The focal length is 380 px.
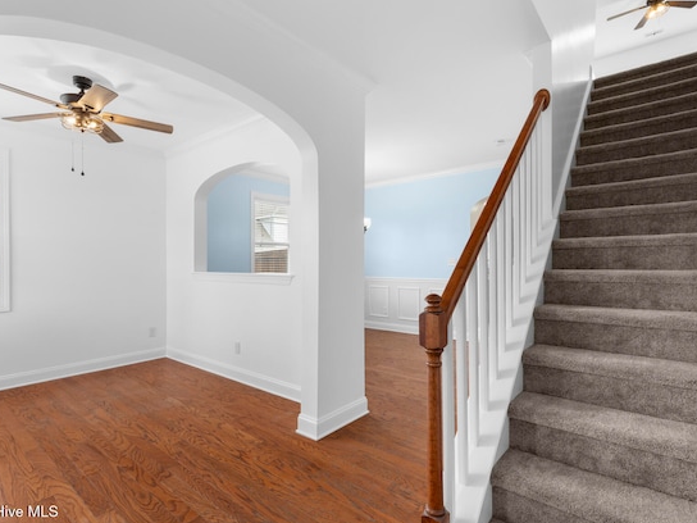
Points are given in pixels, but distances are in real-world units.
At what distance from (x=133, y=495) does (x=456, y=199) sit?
531cm

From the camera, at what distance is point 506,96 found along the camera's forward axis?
3408 millimetres

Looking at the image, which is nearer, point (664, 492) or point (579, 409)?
point (664, 492)

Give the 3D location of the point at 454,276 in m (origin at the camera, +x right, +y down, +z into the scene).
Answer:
(0.37, 0.05, 1.34)

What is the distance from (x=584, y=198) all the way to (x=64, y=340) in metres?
4.94

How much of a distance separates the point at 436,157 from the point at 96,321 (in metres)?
4.66

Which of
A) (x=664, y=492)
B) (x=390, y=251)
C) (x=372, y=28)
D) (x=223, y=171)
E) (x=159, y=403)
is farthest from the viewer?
(x=390, y=251)

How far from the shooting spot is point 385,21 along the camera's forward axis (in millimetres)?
2305

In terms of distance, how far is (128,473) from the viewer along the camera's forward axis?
2.18m

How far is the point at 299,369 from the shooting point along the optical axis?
3.32 meters

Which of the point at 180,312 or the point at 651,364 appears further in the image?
the point at 180,312

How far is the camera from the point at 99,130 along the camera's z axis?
10.1ft

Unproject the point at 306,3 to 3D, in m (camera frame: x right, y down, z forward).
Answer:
(-0.23, -1.45, 2.14)

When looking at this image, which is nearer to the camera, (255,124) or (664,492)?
(664,492)

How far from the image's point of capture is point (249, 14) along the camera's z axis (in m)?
2.18

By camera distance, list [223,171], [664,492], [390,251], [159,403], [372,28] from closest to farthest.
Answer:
[664,492] → [372,28] → [159,403] → [223,171] → [390,251]

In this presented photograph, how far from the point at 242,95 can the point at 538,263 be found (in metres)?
2.00

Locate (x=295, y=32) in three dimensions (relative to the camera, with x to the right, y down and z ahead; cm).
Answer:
(-33, -144, 239)

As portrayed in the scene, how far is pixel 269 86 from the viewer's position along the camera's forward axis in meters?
2.35

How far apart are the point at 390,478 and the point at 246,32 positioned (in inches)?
105

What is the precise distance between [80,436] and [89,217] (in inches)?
98.9

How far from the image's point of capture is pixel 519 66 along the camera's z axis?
113 inches

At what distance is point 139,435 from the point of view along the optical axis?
265 centimetres
